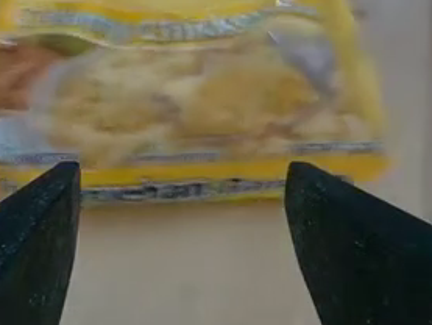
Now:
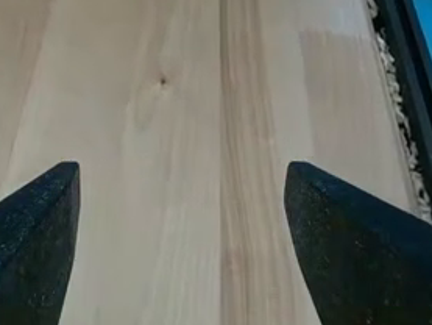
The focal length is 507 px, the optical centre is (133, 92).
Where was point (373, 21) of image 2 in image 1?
out of view
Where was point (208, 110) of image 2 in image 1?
[413, 56]
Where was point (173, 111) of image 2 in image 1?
[369, 51]
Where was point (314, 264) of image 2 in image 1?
on the gripper
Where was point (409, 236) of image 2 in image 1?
on the gripper
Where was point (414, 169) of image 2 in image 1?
out of view
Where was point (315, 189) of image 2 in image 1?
on the gripper
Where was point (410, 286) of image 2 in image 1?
on the gripper
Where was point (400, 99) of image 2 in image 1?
out of view
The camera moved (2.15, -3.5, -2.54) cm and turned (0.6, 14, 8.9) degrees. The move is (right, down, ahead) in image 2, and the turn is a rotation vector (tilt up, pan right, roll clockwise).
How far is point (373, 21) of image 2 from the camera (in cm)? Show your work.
Same point in image 1: out of view, so can't triangulate
Estimated depth ≈ 31.6 cm
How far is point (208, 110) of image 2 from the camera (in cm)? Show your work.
Same point in image 1: (413, 56)
Lens distortion: small
With the camera's turn undone = (413, 56) rotated by (-0.6, -14, -8.9) degrees = (261, 35)
Disparity in y = 35 - 110 = -75 px
Pixels from centre = 35 - 92 = -57 px
Depth = (focal length · move down - pixels from centre · move ahead) / disparity = (507 · (-3.5) - (-57) · (-2.54)) / (-75) = (-1774.5 - 144.78) / (-75) = -1919.28 / (-75) = 25.6 cm
